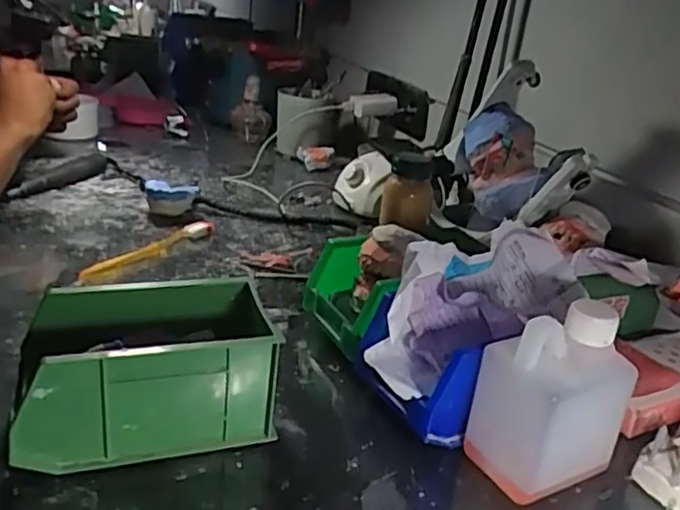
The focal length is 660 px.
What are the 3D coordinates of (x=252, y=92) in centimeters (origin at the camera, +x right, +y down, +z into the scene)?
(-15.7, -29.3, 120.0)

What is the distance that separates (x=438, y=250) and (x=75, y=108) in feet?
2.26

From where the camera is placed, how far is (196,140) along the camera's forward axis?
1.22 metres

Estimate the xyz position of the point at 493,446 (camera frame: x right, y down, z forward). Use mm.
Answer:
(105, 131, 448)

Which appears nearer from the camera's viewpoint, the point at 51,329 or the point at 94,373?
the point at 94,373

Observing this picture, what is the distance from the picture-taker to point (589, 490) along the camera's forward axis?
46.8 cm

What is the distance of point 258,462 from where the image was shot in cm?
46.5

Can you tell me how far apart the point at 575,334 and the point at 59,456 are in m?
0.35

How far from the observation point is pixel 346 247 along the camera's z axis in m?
0.60

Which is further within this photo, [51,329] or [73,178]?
[73,178]

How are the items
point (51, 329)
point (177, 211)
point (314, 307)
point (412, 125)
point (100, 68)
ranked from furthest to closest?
1. point (100, 68)
2. point (412, 125)
3. point (177, 211)
4. point (314, 307)
5. point (51, 329)

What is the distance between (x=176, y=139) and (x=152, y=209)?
0.41 meters

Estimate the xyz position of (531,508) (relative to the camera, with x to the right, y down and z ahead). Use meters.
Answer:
(0.129, 0.171, 0.441)

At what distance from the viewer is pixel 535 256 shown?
54.0 centimetres

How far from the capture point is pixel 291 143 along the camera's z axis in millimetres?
1156

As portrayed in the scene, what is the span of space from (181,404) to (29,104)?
0.60 m

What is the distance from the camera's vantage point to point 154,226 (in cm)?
82.8

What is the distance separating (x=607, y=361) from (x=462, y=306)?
0.13m

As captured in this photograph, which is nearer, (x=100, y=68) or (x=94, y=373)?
(x=94, y=373)

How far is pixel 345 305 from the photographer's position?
606 mm

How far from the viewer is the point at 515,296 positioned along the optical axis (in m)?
0.55

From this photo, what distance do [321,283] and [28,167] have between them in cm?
56.1

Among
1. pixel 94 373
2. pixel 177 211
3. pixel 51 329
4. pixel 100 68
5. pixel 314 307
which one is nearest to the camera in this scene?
pixel 94 373
